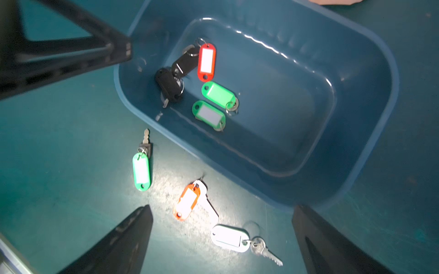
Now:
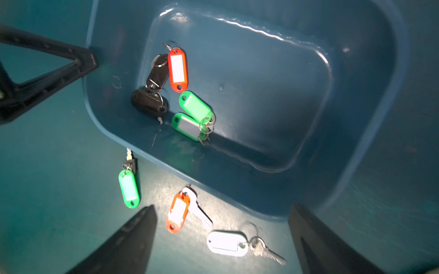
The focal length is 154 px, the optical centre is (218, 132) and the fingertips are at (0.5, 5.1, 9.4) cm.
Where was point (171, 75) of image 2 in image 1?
[200, 64]
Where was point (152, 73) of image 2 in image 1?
[181, 59]
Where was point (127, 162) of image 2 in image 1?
[143, 146]
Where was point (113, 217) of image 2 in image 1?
[121, 196]
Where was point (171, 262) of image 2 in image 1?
[173, 248]
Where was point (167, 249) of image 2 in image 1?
[171, 235]
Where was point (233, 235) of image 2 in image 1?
[237, 231]
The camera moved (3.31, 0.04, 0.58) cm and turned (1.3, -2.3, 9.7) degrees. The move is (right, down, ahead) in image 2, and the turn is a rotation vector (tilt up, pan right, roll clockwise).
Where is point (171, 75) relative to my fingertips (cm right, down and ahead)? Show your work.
Match in image 1: (200, 64)
Lens distortion: small
Without the rotation = (200, 64) rotated by (-1.3, 2.3, -9.7) degrees = (196, 72)
Shift in x = 196 - 171 = 25 px
Pixels from centre = 196 - 218 = -22 px
Depth = (focal length * move right - pixels from centre * move ahead) / shift = (154 * 3.31 - (-22) * 0.58) / 25 = (509.74 - (-12.76)) / 25 = 522.5 / 25 = 20.9 cm
Right of the camera ~ -6.3 cm
Down from the camera ~ -7.3 cm
Offset = (right, down, depth) - fingertips = (-6.3, -7.3, 20.9) - (0.5, 5.1, 9.4) = (-6.8, -12.4, 11.5) cm
Would closing now pinch that exact spot? no
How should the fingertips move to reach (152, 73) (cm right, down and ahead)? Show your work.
Match in image 1: (181, 59)
Lens distortion: small
Without the rotation = (181, 59) rotated by (-1.3, 2.3, -9.7) degrees = (177, 71)
Shift in x = 177 - 152 = 25 px
Pixels from centre = 177 - 218 = -41 px
Depth = (focal length * move right - pixels from centre * move ahead) / shift = (154 * 3.31 - (-41) * 0.58) / 25 = (509.74 - (-23.78)) / 25 = 533.52 / 25 = 21.3 cm
Right of the camera ~ -9.1 cm
Down from the camera ~ -7.7 cm
Offset = (right, down, depth) - fingertips = (-9.1, -7.7, 21.3) - (0.5, 5.1, 9.4) = (-9.6, -12.8, 11.9) cm
Would closing now pinch that exact spot? no
